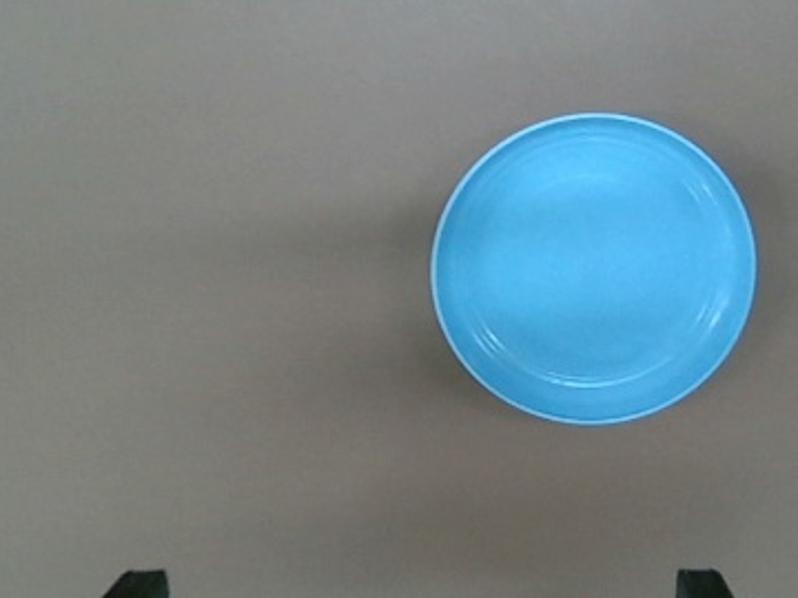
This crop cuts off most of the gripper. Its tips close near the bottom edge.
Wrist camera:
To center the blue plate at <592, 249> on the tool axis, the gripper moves 8.1 cm right and 3.8 cm up.
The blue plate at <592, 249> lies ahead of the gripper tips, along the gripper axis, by 38.2 cm.
